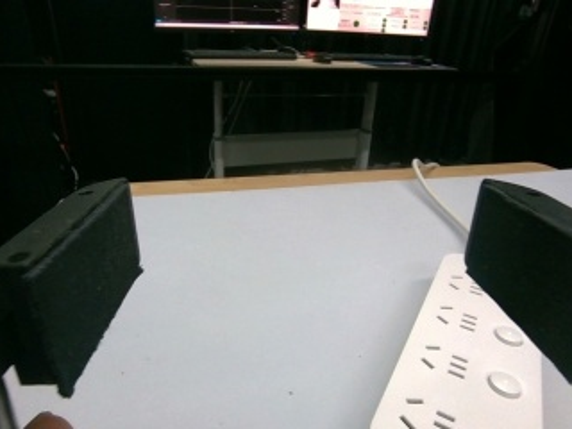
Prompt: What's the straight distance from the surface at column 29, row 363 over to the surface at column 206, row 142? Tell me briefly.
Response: Close to 210 cm.

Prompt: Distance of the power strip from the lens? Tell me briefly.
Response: 21 cm from the camera.

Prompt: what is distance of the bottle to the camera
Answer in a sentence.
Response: The camera can't see the bottle from here.

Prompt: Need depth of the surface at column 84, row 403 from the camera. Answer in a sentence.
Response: It's about 21 cm away.

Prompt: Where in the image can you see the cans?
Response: I can't tell, because I don't see any cans.

